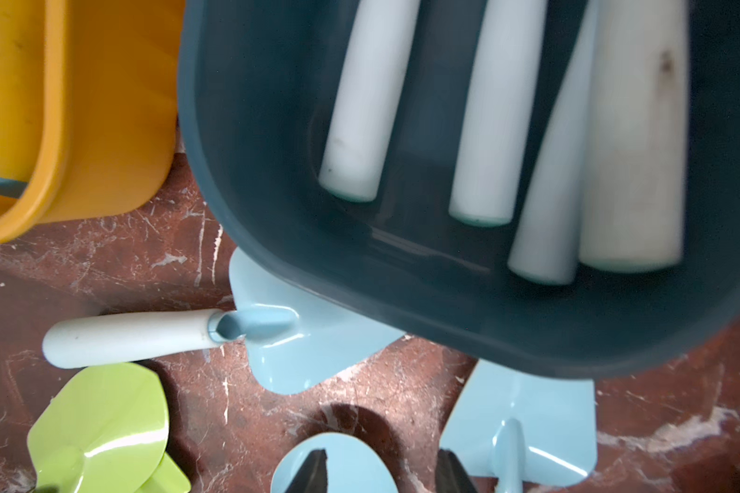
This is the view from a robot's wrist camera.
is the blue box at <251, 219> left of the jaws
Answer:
Yes.
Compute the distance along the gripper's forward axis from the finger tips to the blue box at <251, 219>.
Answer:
3.5 centimeters.
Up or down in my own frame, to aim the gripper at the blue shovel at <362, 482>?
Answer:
Down.
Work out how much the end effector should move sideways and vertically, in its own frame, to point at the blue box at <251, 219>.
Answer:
4.2 centimeters to the left, then 6.0 centimeters up.
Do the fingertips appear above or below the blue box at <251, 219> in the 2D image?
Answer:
Below.
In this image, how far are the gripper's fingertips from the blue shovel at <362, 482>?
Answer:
9.0 centimeters.
